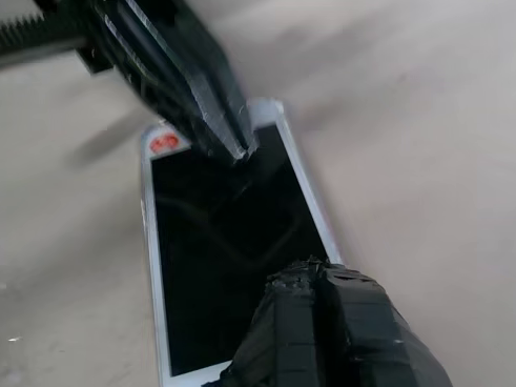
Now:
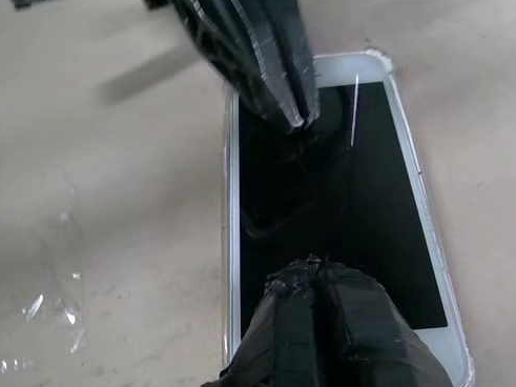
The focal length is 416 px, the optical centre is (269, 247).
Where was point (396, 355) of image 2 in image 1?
on the gripper
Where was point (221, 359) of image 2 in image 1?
out of view
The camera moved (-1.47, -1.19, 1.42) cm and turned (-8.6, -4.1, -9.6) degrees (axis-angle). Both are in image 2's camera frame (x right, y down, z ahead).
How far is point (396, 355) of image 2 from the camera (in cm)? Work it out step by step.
Match in image 1: it moves with the camera, so can't triangulate
Depth by eye ≈ 6.3 cm
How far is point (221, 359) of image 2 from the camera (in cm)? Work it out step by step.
Match in image 1: out of view, so can't triangulate
Depth by eye ≈ 11.0 cm
